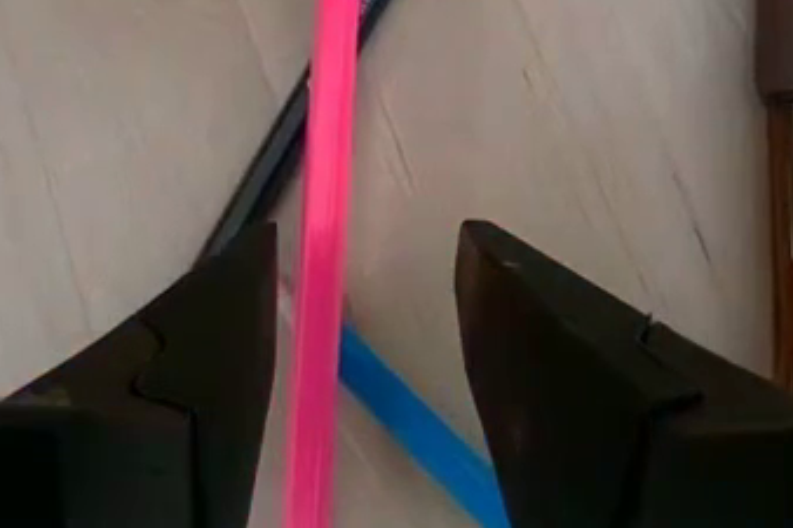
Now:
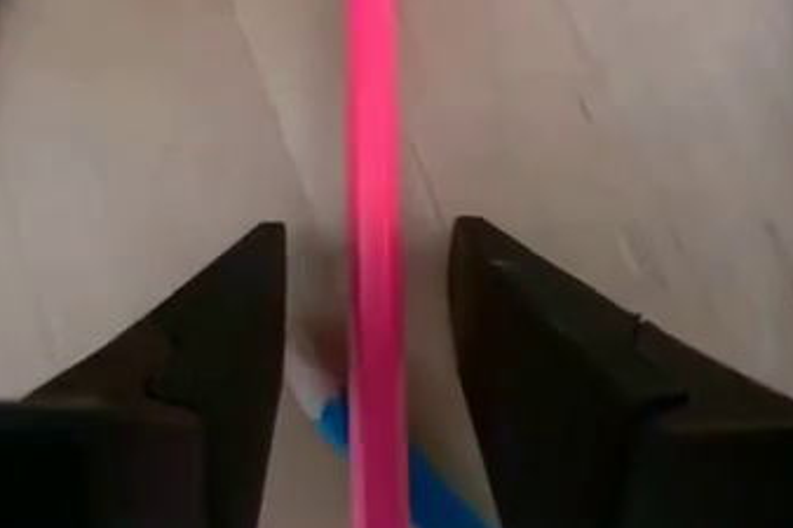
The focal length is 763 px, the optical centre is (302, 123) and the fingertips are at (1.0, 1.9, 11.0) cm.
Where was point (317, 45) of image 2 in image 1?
[304, 28]
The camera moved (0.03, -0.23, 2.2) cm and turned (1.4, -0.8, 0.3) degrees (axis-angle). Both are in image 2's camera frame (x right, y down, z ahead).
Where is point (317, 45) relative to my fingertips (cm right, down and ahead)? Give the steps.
In image 1: (304, 28)
Lens distortion: small
Without the rotation = (304, 28) rotated by (-1.4, 0.8, -0.3) degrees = (314, 47)
Parallax in x = 314 − 317 = -3 px, too small to triangulate
Estimated depth ≈ 11.7 cm
Right of the camera = (x − centre x) × depth / focal length = (317 − 302) × 11.7 / 763 = 0.2 cm
Down from the camera = (y − centre y) × depth / focal length = (45 − 123) × 11.7 / 763 = -1.2 cm
Offset = (right, down, depth) − fingertips = (0.2, -1.2, 11.7) − (1.0, 1.9, 11.0) = (-0.8, -3.1, 0.7) cm
Is that point where the fingertips would close? no
